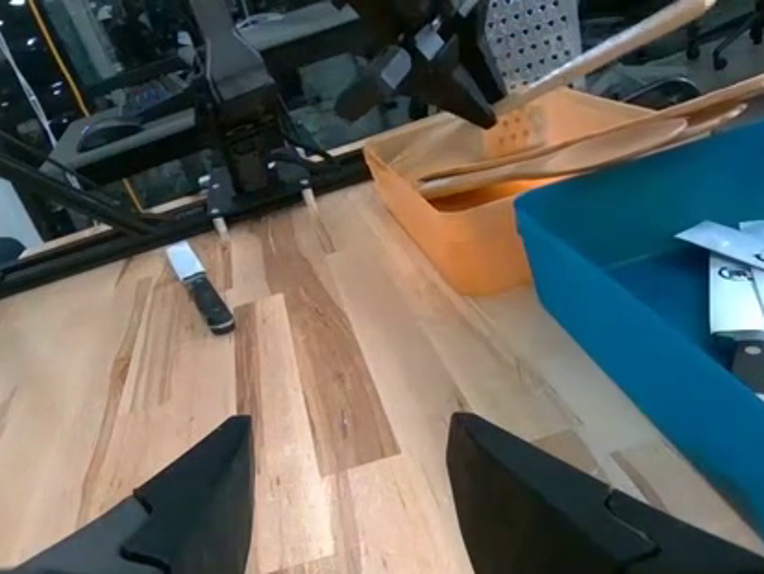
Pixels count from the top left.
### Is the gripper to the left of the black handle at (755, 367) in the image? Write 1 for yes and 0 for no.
1

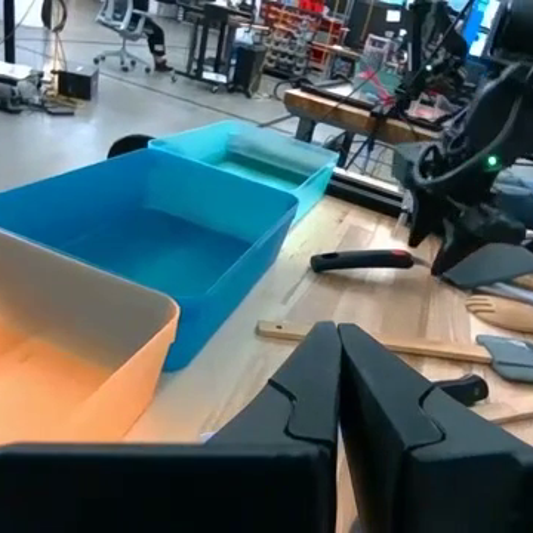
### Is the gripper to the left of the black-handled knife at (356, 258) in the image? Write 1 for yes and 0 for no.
1

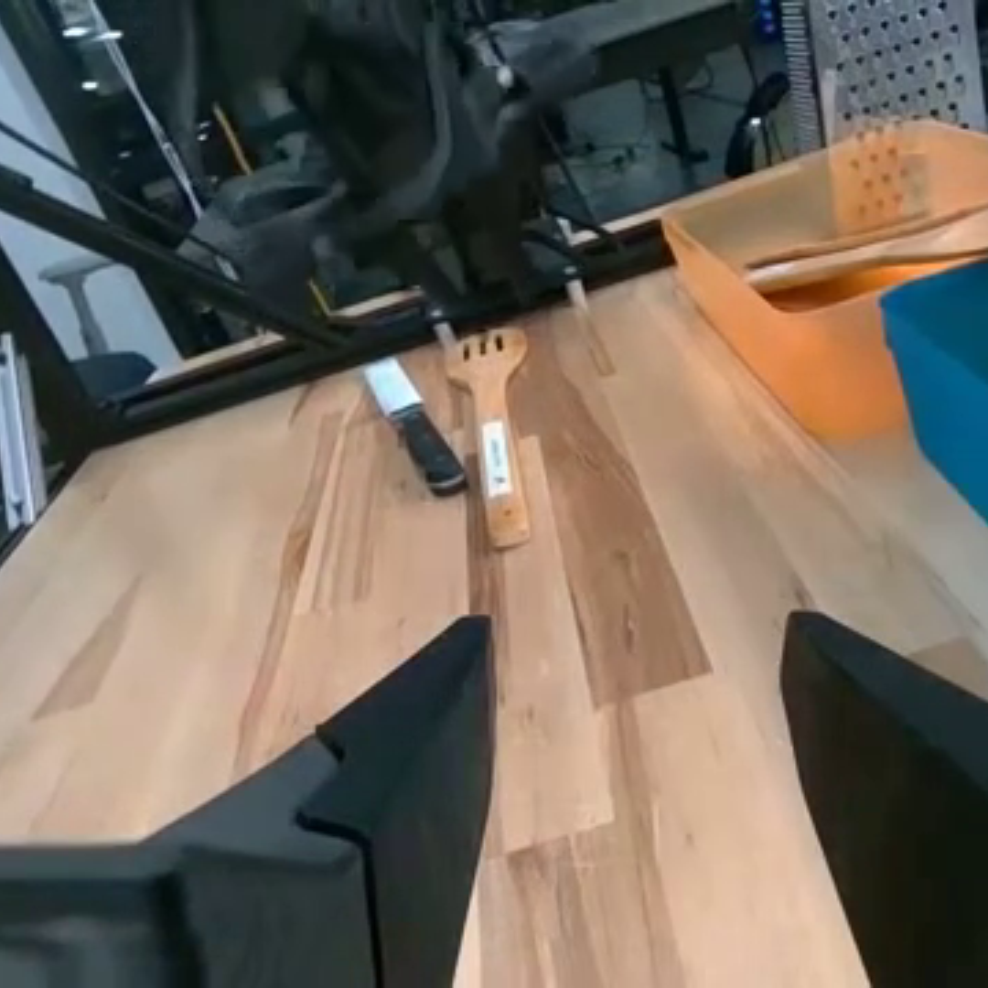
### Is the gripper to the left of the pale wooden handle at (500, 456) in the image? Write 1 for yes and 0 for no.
0

